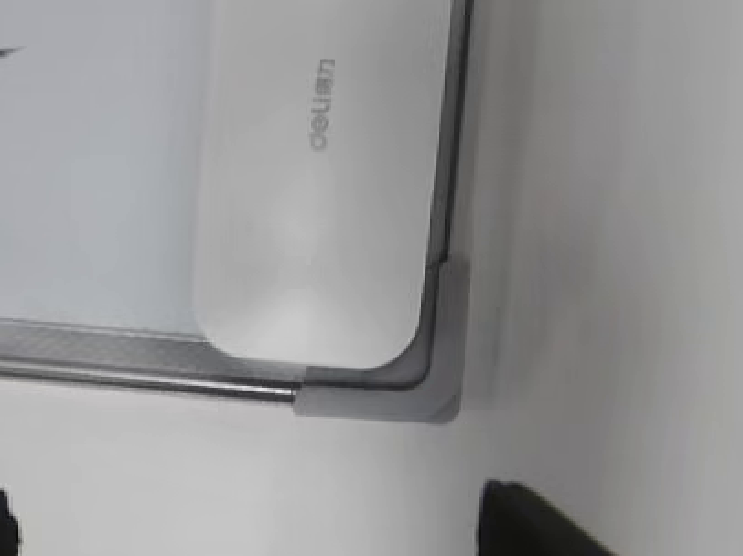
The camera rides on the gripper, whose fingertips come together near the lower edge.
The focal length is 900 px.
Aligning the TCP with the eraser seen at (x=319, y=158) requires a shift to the right.
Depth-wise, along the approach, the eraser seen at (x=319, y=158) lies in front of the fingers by fourteen centimetres.
